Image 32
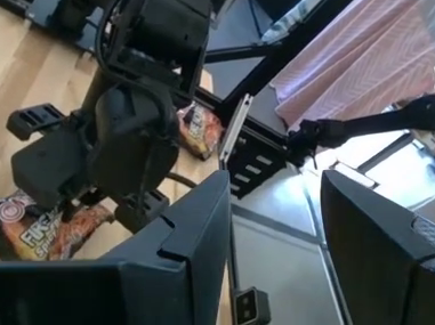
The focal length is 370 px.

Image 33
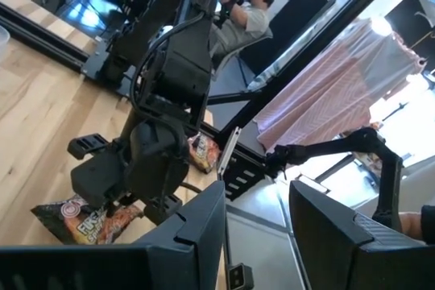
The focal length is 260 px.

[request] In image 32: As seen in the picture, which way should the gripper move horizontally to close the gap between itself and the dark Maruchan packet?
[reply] left
